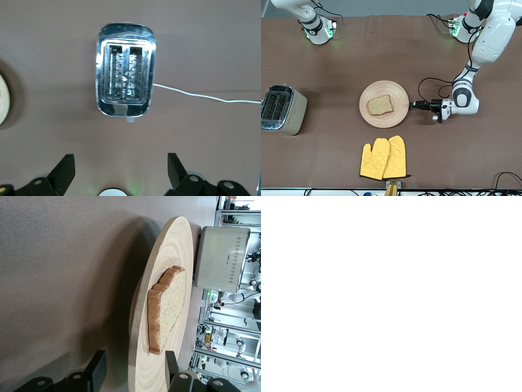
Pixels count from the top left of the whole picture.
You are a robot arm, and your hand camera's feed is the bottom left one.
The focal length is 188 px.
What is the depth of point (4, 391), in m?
0.11
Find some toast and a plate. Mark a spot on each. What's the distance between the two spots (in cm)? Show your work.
Toast: pixel (167, 307), depth ~ 29.9 cm
Plate: pixel (150, 382), depth ~ 29.7 cm
Offset across the image ~ 12.1 cm
Depth offset = 29.9 - 29.7 = 0.2 cm
Distance = sqrt(offset across the image**2 + depth offset**2) = sqrt(12.1**2 + 0.2**2) = 12.1 cm
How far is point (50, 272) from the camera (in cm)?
12.3
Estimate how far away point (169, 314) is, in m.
0.32
